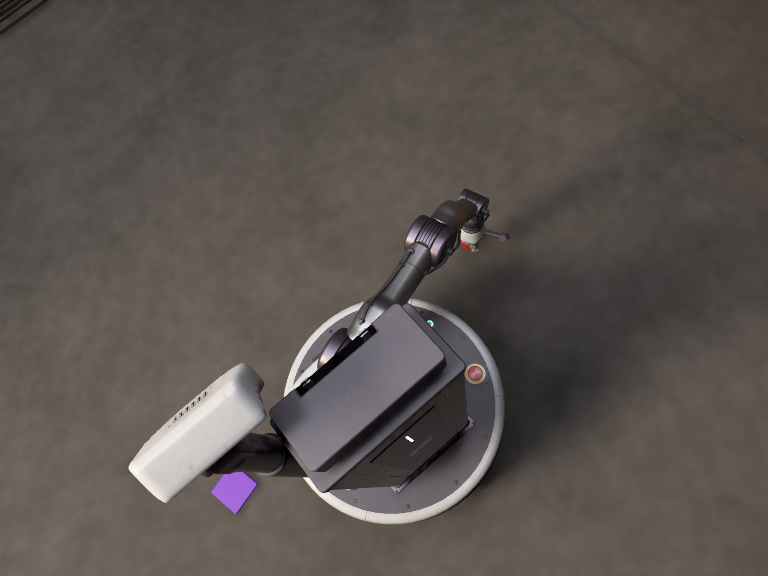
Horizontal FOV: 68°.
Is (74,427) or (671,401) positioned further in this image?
(74,427)

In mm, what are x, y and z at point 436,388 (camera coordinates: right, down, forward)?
(59, 112, 633)

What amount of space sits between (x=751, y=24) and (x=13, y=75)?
255.3 centimetres

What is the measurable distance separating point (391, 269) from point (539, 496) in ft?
2.368

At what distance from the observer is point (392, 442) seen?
2.248 feet

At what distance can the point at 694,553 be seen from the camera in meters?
1.318

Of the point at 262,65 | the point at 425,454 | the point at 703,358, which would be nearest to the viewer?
the point at 425,454

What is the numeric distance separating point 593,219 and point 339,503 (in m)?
1.032

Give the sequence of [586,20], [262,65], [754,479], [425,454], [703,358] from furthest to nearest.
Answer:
[262,65]
[586,20]
[703,358]
[754,479]
[425,454]

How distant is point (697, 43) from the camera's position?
5.735ft

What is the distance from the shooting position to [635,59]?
5.767ft

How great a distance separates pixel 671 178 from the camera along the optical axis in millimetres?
1620

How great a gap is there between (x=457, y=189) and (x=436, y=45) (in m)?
0.545

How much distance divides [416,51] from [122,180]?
1076mm

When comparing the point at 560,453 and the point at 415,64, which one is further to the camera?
the point at 415,64

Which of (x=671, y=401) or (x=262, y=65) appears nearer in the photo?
(x=671, y=401)

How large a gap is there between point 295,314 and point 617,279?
90.8cm

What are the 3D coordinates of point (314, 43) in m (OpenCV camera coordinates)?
(-0.241, -0.849, 1.971)

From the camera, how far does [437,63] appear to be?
186.7cm

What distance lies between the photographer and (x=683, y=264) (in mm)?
1537

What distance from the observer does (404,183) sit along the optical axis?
1742mm

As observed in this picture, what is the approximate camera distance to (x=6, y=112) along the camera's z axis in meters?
2.080

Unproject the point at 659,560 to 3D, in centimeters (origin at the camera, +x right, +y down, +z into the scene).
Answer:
(64.3, 63.6, 132.4)
